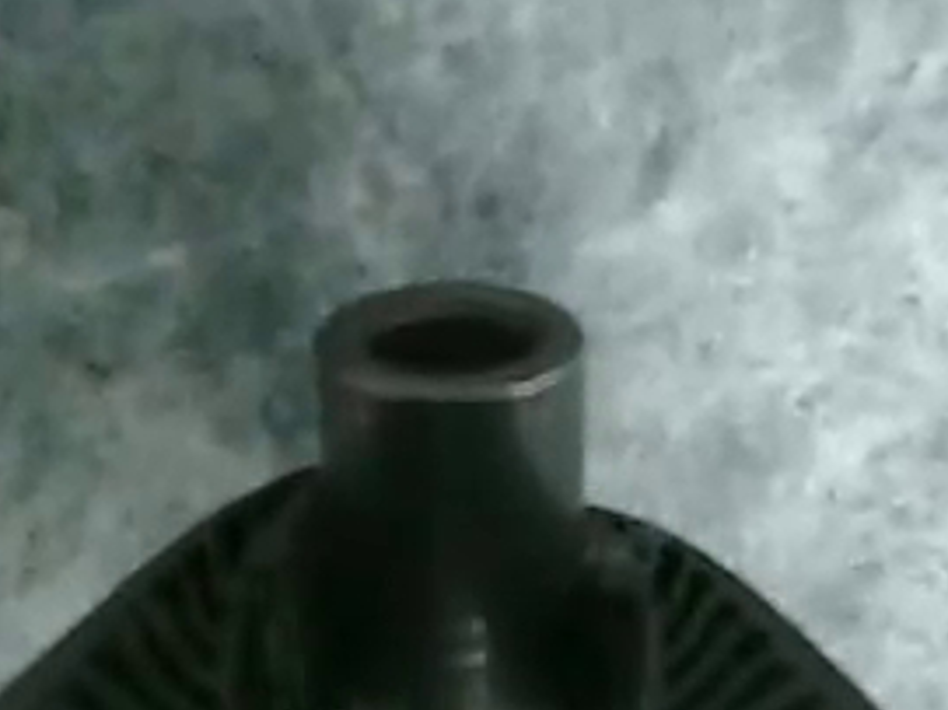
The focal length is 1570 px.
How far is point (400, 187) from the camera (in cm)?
14.1
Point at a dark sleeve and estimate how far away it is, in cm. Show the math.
Location: (449, 431)
Opposite edges: (307, 582), (584, 527)
Size in pixels = √((584 - 307)² + (582 - 527)²) = 282 px
Physical size ≈ 2.0 cm
Depth = focal length × physical size / size in pixels = 1570 × 2.0 / 282 = 11.1 cm
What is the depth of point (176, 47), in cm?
14.2
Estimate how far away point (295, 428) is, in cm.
14.5
